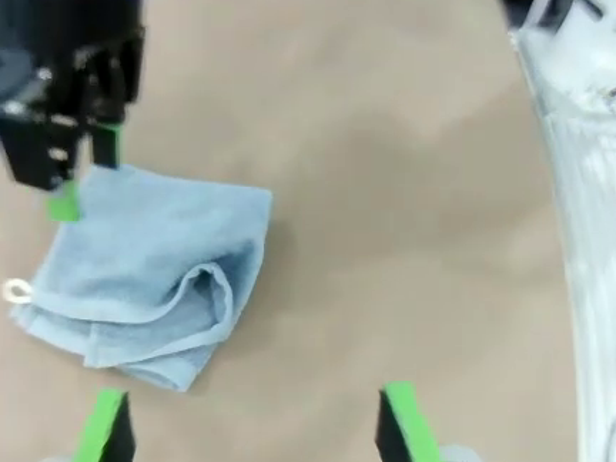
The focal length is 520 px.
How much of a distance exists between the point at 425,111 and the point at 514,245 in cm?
18.1

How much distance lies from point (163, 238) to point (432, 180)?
0.267 metres

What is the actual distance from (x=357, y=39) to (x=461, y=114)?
164mm

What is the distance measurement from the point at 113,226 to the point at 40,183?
0.185m

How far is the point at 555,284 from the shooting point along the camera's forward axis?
0.461 metres

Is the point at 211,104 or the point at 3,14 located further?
the point at 211,104

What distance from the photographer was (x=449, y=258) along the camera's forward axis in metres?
0.464

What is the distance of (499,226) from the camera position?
1.605 ft

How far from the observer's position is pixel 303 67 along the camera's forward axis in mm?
581

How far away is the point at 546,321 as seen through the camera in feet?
1.440

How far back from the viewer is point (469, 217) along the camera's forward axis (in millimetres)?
491

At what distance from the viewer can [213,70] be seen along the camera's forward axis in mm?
569

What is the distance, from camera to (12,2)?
8.67 inches

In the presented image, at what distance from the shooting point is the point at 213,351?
1.305 feet

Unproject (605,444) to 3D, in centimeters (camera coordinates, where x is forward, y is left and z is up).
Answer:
(51.7, -36.6, -24.7)

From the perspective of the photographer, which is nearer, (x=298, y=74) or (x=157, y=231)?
(x=157, y=231)

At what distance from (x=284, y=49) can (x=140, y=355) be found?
15.64 inches

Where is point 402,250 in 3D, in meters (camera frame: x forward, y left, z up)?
(0.464, -0.086, -0.017)

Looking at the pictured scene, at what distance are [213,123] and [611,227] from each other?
584 millimetres

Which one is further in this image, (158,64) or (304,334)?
(158,64)

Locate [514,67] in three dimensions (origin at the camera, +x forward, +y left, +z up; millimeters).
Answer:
(629, -275, 217)

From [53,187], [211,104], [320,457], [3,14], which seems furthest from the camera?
[211,104]

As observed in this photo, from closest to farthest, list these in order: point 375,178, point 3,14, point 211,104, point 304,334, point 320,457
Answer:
point 3,14, point 320,457, point 304,334, point 375,178, point 211,104
